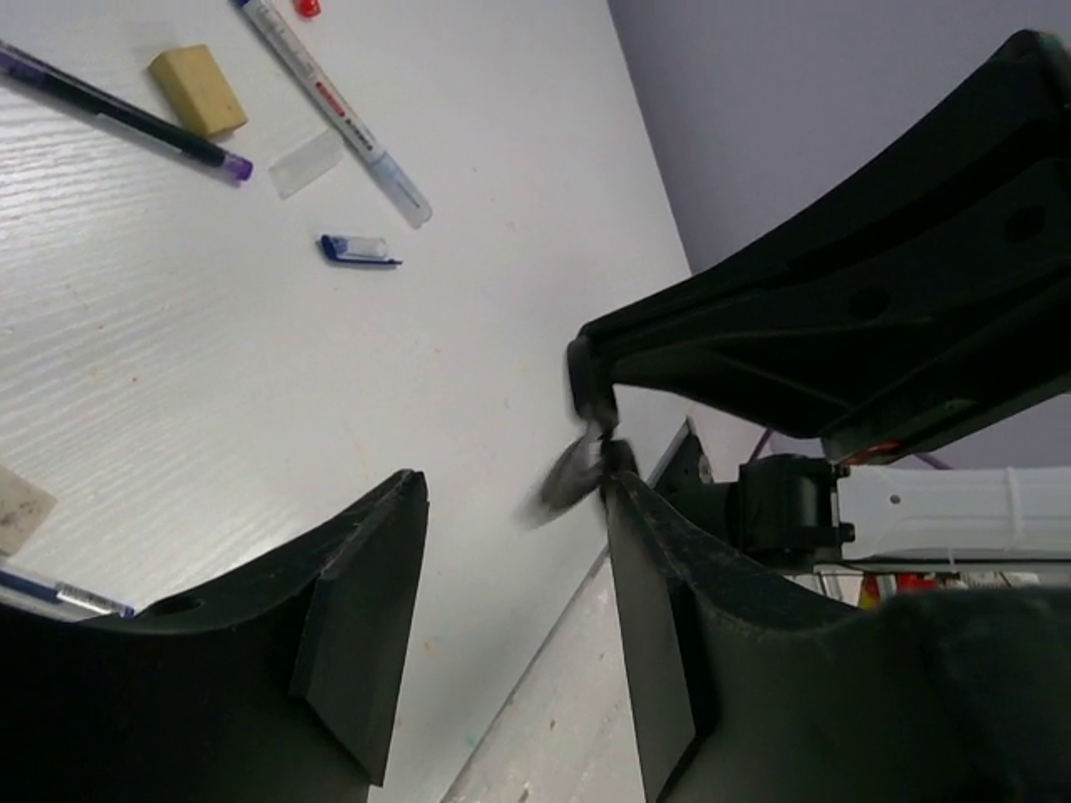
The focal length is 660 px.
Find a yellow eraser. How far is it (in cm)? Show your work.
Location: (188, 74)
Endpoints: (173, 106), (222, 77)
Apparent size = √((222 − 173)² + (106 − 77)²) = 57 px
Physical size ≈ 2.3 cm
Depth = focal length × physical size / apparent size = 660 × 2.3 / 57 = 26.6 cm
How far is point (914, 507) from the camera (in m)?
0.439
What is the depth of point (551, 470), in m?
0.441
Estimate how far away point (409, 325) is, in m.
0.353
